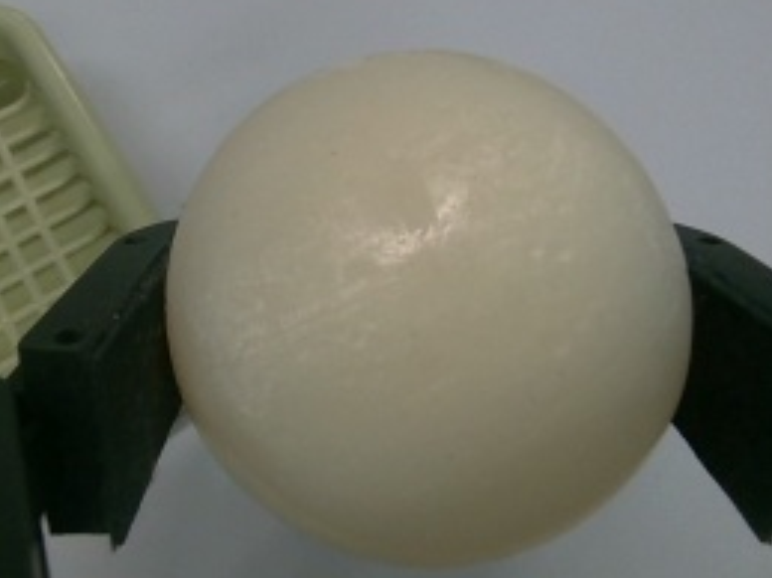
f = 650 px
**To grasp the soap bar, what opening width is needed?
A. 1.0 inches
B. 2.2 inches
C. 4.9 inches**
B

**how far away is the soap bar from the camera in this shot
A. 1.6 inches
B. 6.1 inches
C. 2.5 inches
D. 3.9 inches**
C

